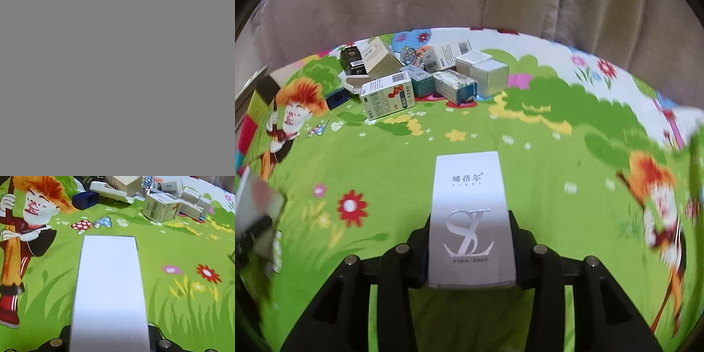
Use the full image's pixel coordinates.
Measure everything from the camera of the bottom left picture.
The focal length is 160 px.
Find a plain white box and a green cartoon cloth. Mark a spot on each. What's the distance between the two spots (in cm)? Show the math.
Plain white box: pixel (110, 299), depth ≈ 8.0 cm
Green cartoon cloth: pixel (190, 312), depth ≈ 14.5 cm
Gap across the image ≈ 8.7 cm
Depth gap = 14.5 - 8.0 = 6.5 cm
Distance = √(gap across the image² + depth gap²) = √(8.7² + 6.5²) = 10.9 cm
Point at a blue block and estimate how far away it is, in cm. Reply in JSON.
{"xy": [85, 199], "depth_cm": 26.8}
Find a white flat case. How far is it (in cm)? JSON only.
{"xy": [112, 192], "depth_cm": 26.9}
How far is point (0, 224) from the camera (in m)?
0.17
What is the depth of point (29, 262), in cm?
17.2
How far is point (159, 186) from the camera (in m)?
0.33
